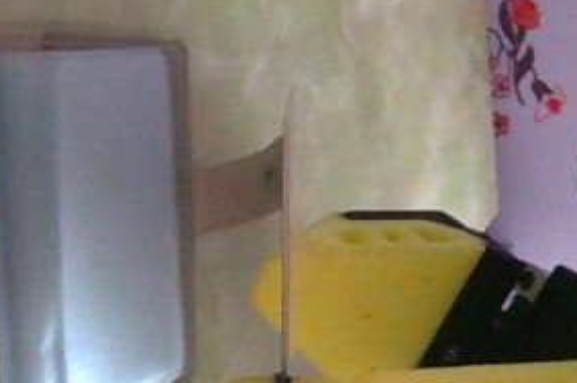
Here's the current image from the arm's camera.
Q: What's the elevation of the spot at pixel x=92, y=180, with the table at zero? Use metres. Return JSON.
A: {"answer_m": 0.000}
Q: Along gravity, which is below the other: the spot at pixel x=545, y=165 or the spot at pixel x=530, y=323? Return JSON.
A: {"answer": "spot at pixel x=545, y=165"}
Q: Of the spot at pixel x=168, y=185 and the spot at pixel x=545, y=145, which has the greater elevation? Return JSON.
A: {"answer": "spot at pixel x=545, y=145"}
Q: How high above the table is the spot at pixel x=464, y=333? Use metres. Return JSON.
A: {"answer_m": 0.077}
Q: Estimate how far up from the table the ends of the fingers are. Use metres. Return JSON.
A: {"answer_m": 0.092}
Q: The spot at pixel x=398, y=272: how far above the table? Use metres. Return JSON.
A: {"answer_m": 0.066}
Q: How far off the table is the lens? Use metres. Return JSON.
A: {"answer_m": 0.138}
